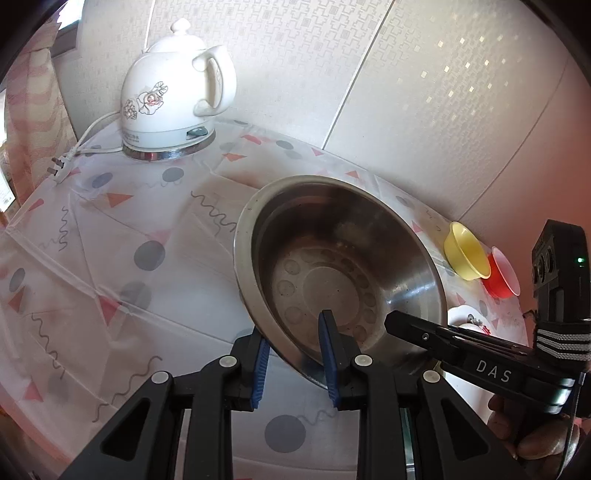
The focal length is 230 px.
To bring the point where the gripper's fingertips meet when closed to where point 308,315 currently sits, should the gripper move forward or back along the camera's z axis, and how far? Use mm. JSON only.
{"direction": "forward", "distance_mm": 37}

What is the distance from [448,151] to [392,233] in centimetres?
32.5

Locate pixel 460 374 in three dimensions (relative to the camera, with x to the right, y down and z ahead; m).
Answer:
(0.079, 0.055, 0.076)

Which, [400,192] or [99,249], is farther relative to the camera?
[400,192]

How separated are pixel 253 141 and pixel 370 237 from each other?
0.251 meters

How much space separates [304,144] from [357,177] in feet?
0.373

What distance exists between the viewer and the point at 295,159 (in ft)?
1.089

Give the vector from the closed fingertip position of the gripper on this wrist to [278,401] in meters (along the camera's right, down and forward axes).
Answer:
(-0.011, 0.071, 0.013)

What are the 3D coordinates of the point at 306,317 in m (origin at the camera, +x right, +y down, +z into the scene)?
(0.009, 0.045, 0.166)

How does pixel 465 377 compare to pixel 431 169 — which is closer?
pixel 465 377

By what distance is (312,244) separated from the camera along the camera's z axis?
0.648 feet

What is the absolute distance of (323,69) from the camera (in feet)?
0.880

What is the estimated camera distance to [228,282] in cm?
18.6

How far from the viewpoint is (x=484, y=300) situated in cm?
29.5

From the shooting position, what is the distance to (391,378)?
0.066m

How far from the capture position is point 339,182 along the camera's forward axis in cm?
18.2

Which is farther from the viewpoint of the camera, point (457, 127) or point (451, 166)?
point (451, 166)

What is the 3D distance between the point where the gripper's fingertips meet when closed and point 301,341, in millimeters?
33

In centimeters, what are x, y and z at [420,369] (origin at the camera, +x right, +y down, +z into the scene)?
(8.8, 7.7, 12.6)

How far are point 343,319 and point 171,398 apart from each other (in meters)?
0.141

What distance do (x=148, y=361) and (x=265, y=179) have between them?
24.3 centimetres

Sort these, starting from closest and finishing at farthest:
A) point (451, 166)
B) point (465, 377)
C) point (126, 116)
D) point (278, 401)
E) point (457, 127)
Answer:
point (465, 377), point (278, 401), point (126, 116), point (457, 127), point (451, 166)

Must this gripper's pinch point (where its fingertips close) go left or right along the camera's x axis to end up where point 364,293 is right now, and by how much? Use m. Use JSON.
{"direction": "right", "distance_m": 0.062}

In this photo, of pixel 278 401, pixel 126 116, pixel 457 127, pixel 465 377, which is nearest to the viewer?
pixel 465 377

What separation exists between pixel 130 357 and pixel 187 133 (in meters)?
0.265

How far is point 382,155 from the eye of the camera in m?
0.382

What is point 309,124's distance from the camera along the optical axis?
35.6 cm
